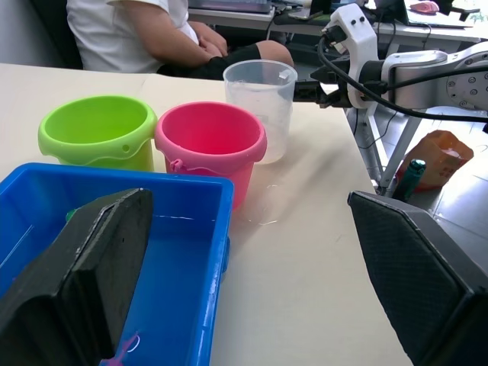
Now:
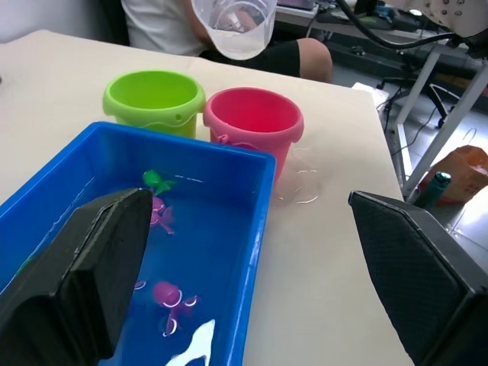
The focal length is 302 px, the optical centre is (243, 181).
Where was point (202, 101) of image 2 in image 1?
[153, 124]
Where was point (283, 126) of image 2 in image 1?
[243, 145]
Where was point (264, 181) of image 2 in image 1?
[223, 213]
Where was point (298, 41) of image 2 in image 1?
[257, 45]
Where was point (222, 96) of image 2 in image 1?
[174, 114]
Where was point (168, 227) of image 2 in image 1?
hidden
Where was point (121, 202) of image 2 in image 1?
on the gripper
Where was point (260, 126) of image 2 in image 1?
[219, 143]
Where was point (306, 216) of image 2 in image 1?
[279, 238]
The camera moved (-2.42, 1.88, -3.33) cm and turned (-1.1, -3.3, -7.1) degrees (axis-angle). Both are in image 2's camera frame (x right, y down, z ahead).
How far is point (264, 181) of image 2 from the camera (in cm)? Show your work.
Same point in image 1: (223, 213)
Lens distortion: small
With the camera's turn undone = (223, 213) rotated by (1.1, 3.3, 7.1) degrees = (237, 205)
Shift in x = 237 - 264 = -27 px
Pixels from centre = 237 - 243 = -6 px
Depth = (focal length * move right - pixels from centre * move ahead) / shift = (302 * (-2.42) - (-6) * (-3.33)) / (-27) = (-730.84 - 19.98) / (-27) = -750.82 / (-27) = 27.8 cm
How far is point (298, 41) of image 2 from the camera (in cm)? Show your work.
Same point in image 1: (257, 45)
Lens distortion: small
With the camera's turn undone = (257, 45) rotated by (1.1, 3.3, 7.1) degrees = (292, 41)
Shift in x = 292 - 298 = -6 px, too small to triangulate
Estimated depth: about 91.3 cm
